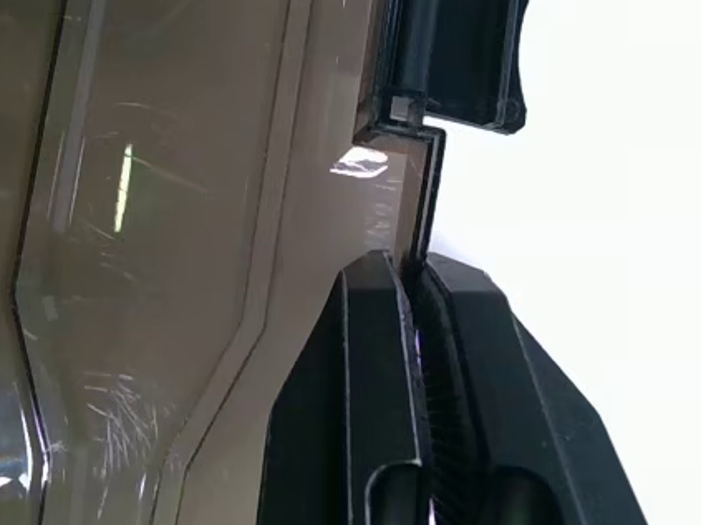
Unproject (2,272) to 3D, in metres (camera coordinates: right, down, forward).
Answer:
(-0.053, 0.002, 0.096)

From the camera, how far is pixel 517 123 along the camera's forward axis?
3.96 inches

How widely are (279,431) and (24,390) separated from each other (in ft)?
0.170

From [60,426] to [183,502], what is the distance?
25 millimetres

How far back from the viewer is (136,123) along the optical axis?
4.08 inches

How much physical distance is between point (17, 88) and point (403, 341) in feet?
0.229

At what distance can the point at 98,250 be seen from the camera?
10.3 cm

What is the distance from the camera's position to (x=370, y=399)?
6.4 centimetres

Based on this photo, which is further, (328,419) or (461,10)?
(461,10)

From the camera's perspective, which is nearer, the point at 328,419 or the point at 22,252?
the point at 328,419

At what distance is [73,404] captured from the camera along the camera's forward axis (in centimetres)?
9.9

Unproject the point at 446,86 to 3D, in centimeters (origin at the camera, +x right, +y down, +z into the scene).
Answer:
(1.4, -2.6, 9.6)

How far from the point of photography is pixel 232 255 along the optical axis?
0.364 feet

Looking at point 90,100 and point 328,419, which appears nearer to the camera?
point 328,419

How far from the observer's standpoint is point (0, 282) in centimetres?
9.6

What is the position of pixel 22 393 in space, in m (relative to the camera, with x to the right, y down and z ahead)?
(-0.049, 0.020, 0.095)

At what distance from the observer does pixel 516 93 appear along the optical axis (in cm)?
10.0

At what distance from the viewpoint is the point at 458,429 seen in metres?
0.064

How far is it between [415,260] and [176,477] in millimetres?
54
